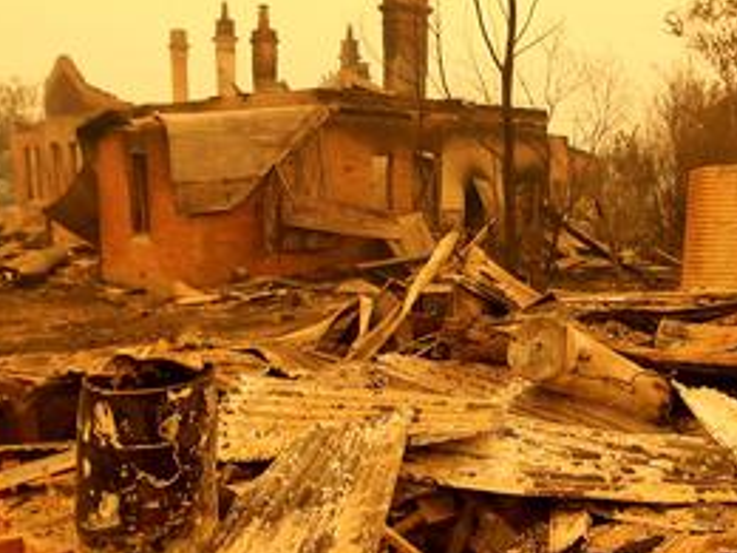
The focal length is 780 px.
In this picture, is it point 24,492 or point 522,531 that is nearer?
point 522,531

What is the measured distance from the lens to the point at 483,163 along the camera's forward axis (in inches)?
674

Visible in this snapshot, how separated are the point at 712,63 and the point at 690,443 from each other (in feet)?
62.8

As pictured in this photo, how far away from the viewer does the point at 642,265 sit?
14.1 meters

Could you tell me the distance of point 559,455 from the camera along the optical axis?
4356mm

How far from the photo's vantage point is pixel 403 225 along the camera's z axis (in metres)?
14.5

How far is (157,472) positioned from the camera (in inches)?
135

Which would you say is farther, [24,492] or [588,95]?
[588,95]

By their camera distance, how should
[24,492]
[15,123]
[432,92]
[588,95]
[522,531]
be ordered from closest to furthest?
[522,531]
[24,492]
[588,95]
[432,92]
[15,123]

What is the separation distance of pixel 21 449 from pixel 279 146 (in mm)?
8733

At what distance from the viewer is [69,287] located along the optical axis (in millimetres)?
17123

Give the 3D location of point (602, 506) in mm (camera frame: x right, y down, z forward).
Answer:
(1225, 1179, 3977)

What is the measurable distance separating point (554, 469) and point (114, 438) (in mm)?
2203

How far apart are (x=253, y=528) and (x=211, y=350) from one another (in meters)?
3.46

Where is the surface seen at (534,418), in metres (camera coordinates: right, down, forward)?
(1.10, 0.91, 5.03)

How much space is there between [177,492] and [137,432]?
30cm

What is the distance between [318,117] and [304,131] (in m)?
0.43

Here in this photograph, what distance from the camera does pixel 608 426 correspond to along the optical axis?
5.05 meters

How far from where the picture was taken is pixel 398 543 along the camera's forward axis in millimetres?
3961

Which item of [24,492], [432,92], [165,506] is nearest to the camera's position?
[165,506]

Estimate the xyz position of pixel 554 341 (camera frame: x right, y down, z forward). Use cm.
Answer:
(127, 43, 516)

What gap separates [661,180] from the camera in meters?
14.7

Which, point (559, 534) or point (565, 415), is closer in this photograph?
point (559, 534)
